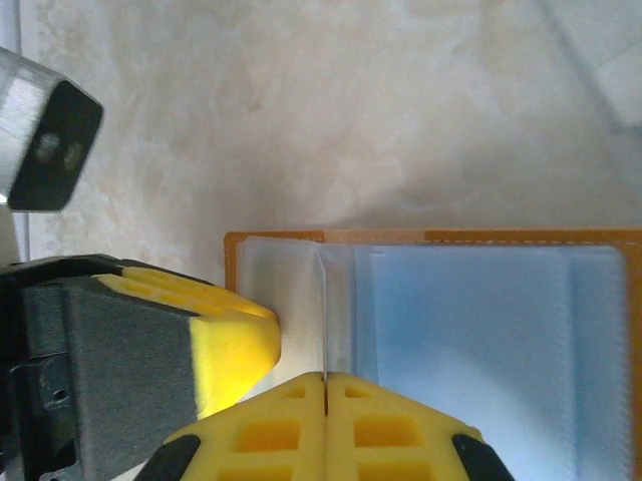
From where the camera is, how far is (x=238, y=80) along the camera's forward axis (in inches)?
7.05

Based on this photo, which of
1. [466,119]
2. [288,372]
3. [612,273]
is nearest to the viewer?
[612,273]

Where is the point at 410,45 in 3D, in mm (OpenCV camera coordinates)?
(27, -60, 118)

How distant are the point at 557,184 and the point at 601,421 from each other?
0.05 meters

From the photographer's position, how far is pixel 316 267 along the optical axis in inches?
5.71

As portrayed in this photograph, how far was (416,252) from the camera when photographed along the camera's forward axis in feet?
0.37

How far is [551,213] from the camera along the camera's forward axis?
0.10 metres

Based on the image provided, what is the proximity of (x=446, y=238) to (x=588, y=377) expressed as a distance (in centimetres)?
4.7

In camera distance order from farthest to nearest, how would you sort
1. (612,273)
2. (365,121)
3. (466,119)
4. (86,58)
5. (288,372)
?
(86,58) > (288,372) > (365,121) > (466,119) > (612,273)

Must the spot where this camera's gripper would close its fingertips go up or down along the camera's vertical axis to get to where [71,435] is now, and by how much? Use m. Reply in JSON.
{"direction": "down", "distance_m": 0.022}

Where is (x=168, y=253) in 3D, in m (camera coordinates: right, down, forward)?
(-0.093, 0.005, 0.238)

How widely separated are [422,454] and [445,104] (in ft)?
0.30

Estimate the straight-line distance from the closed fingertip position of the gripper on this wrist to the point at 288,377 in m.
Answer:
0.07

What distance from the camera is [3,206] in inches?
4.77

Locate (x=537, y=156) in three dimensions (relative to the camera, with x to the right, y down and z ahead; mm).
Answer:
(53, -22, 97)

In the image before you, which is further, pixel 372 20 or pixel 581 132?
pixel 372 20

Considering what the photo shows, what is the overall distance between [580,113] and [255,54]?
0.427ft

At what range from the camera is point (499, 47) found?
0.10 meters

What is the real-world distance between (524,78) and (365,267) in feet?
0.22

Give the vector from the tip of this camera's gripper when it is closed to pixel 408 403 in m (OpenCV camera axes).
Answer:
(0.016, -0.005, -0.019)

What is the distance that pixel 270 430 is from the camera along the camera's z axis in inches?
2.80

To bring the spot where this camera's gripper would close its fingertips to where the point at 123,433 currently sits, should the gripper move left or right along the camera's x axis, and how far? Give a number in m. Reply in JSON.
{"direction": "left", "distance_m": 0.058}

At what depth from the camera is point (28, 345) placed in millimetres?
111

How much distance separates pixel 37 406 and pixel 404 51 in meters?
0.15

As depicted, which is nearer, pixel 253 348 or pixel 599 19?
pixel 599 19

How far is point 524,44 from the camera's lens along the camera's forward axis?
0.10 m

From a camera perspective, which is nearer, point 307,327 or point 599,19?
point 599,19
